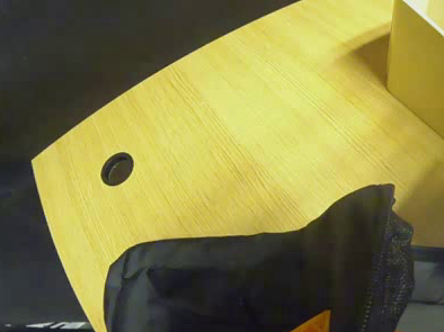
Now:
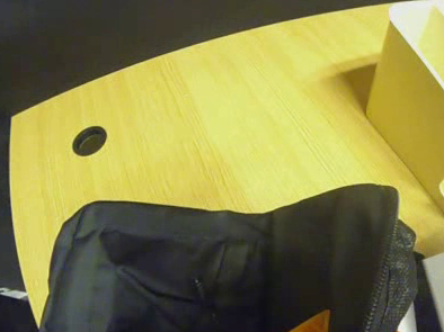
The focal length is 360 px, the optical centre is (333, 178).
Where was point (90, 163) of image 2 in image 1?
[124, 190]
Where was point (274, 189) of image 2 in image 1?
[313, 182]
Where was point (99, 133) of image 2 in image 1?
[125, 159]
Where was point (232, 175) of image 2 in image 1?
[268, 174]
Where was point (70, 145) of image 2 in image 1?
[99, 177]
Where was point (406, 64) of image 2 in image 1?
[419, 34]
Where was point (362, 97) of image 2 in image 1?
[380, 72]
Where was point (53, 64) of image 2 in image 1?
[59, 98]
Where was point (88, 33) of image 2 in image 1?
[87, 60]
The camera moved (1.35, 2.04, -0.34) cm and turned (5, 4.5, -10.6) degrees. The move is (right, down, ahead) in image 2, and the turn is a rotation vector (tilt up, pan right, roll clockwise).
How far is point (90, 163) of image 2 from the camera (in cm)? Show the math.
Match in image 1: (124, 190)
Lens distortion: too large to triangulate
Estimated depth ≈ 43.0 cm
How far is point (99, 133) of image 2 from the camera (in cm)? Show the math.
Match in image 1: (125, 159)
Lens distortion: too large to triangulate
Estimated depth ≈ 45.9 cm
